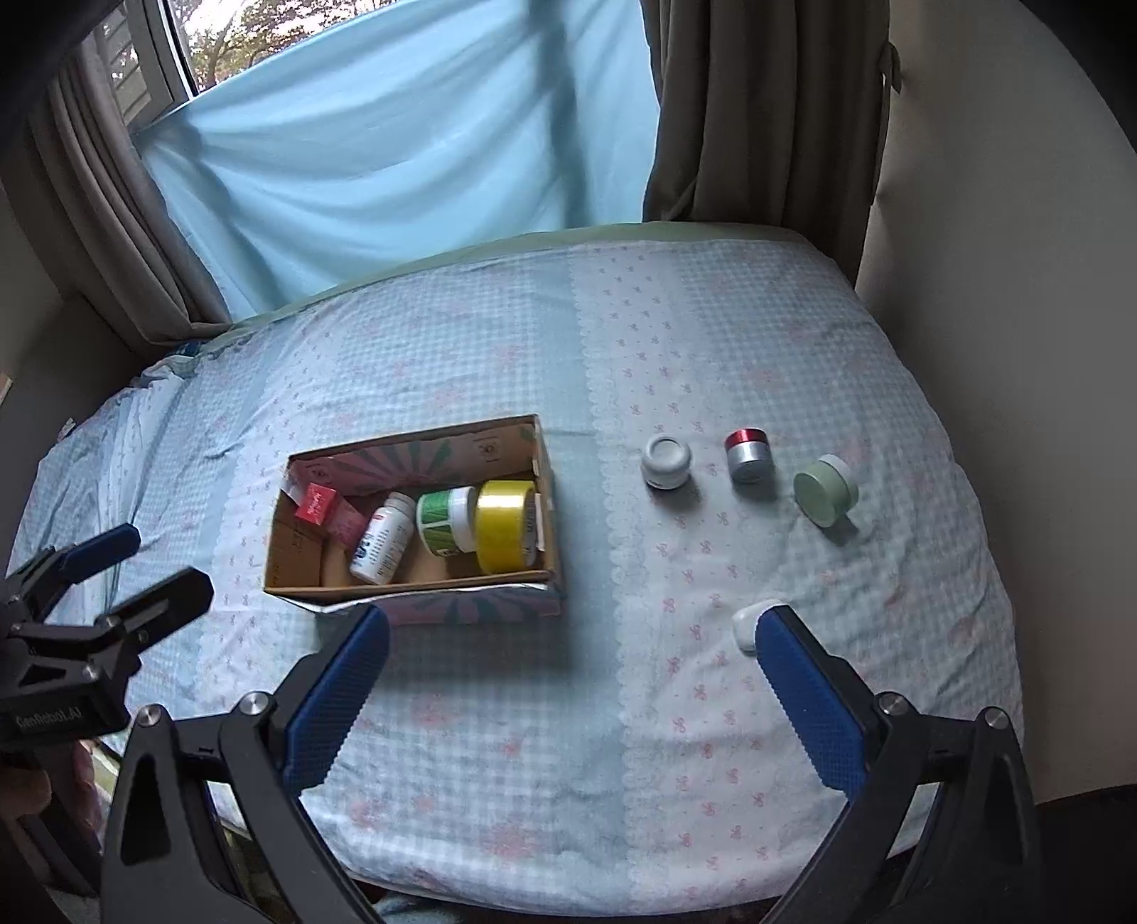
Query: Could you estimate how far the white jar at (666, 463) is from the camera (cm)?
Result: 44.7
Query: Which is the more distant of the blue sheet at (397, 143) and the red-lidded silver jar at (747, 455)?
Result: blue sheet
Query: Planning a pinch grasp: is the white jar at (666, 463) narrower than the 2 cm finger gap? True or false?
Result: False.
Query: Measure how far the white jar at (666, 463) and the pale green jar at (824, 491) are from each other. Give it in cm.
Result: 17.1
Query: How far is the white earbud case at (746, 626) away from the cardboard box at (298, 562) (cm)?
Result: 49.5
